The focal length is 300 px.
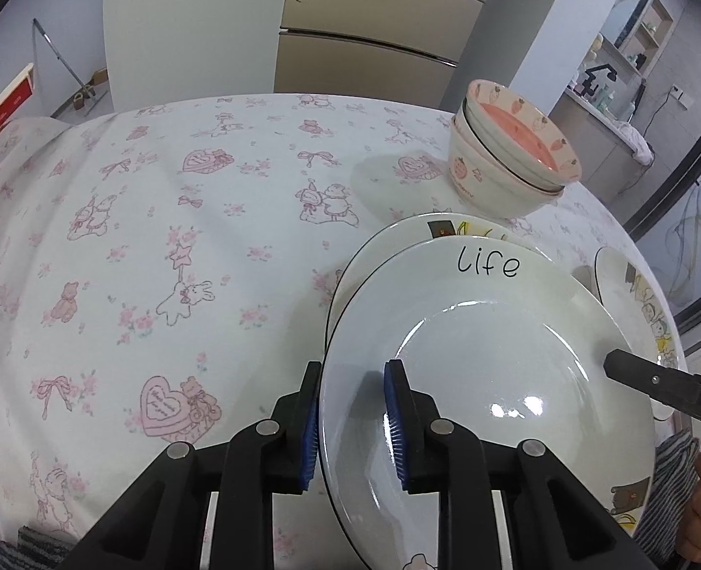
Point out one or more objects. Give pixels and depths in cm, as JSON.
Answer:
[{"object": "white plate", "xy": [495, 353], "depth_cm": 16.1}, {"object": "table", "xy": [159, 205], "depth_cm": 18.8}]

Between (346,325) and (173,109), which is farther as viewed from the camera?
(173,109)

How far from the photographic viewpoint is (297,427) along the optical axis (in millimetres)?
77

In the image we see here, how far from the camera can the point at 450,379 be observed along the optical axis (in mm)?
148

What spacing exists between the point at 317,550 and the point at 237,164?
0.887ft

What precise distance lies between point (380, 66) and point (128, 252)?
0.840 m

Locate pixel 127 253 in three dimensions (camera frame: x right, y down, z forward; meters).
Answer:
(-0.150, -0.022, 0.162)

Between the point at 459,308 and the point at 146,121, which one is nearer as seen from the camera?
the point at 459,308

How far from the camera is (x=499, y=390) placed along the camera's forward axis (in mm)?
152

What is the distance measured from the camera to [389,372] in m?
0.108

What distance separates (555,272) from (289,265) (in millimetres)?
177

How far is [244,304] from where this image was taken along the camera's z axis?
164 mm

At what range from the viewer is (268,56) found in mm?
828

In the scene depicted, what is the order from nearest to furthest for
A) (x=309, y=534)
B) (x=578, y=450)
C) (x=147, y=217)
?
(x=309, y=534) < (x=578, y=450) < (x=147, y=217)

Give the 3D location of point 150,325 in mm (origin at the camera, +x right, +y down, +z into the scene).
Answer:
(-113, 22, 143)

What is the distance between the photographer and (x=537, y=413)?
0.148 m

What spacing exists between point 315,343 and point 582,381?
179mm

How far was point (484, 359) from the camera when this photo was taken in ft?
0.518
